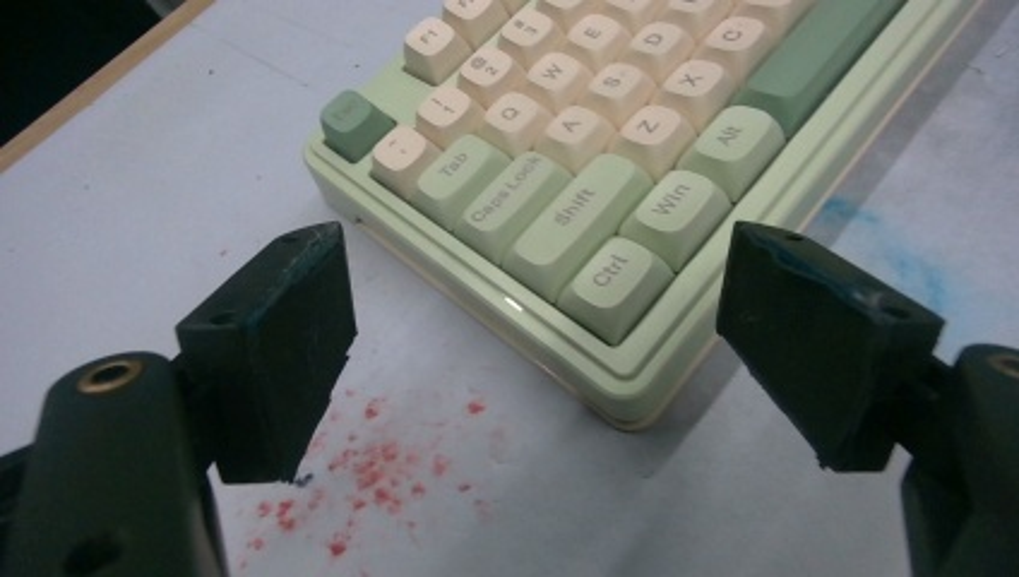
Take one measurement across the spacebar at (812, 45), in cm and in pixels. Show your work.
Actual span ≈ 1.8 cm
Edge pixels: (793, 29), (845, 73)
Apparent span = √((845 - 793)² + (73 - 29)²) = 68 px
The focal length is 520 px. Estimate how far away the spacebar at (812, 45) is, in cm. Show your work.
Depth = focal length · actual span / apparent span = 520 · 1.8 / 68 = 13.8 cm
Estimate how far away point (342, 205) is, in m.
0.183
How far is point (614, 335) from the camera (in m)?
0.117
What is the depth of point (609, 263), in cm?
12.0
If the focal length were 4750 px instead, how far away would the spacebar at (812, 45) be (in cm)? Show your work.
Depth = focal length · actual span / apparent span = 4750 · 1.8 / 68 = 125.7 cm
